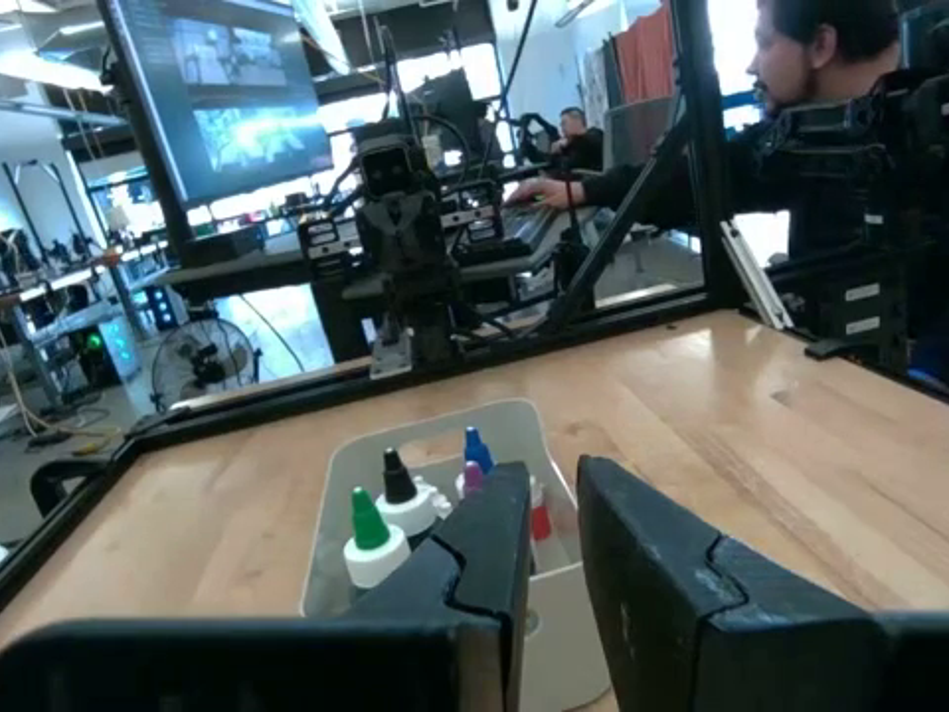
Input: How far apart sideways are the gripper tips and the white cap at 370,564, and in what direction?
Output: Compared with the fingertips, the white cap at 370,564 sits off to the side by 6.0 cm left.
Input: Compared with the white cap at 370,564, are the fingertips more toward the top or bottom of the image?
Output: The fingertips are nearer the top of the image than the white cap at 370,564.
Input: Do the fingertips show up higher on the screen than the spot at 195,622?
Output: Yes.
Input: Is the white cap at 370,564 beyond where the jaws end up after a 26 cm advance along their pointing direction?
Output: No.
